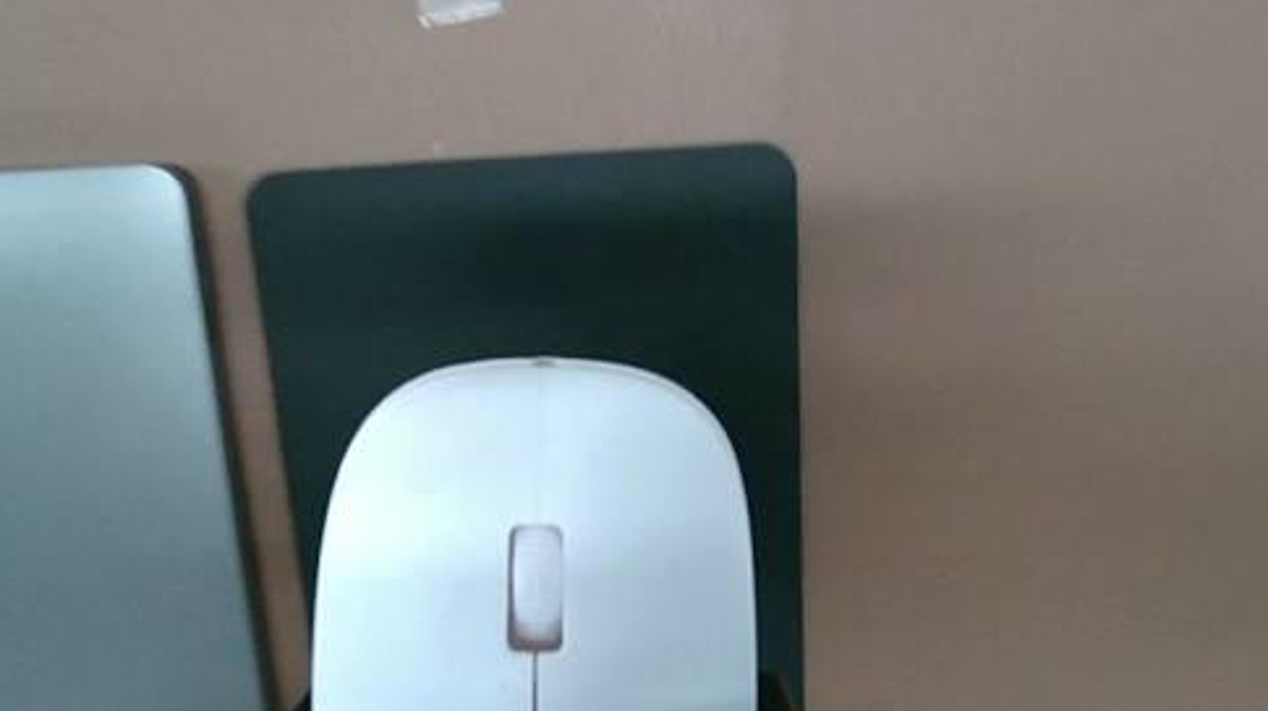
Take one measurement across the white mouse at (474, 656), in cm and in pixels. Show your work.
True size ≈ 5.6 cm
Edges: (315, 656), (754, 656)
Size in the image = 754 - 315 = 439 px
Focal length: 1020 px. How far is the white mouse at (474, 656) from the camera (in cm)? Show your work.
Depth = focal length × true size / size in the image = 1020 × 5.6 / 439 = 13.0 cm
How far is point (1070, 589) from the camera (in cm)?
32.4
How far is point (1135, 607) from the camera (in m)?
0.33
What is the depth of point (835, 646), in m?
0.33
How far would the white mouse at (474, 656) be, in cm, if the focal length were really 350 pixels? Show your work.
Depth = focal length × true size / size in the image = 350 × 5.6 / 439 = 4.5 cm
